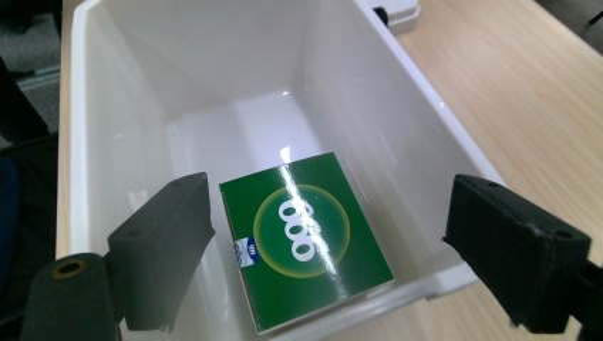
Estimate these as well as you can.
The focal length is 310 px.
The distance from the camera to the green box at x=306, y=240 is 170 mm.
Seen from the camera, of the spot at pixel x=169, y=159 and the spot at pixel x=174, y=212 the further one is the spot at pixel x=169, y=159.
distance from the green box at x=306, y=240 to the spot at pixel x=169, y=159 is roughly 162 mm
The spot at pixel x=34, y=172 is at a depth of 356 mm.
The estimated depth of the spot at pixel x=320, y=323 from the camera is 120 mm.
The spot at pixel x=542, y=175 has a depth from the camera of 275 mm.
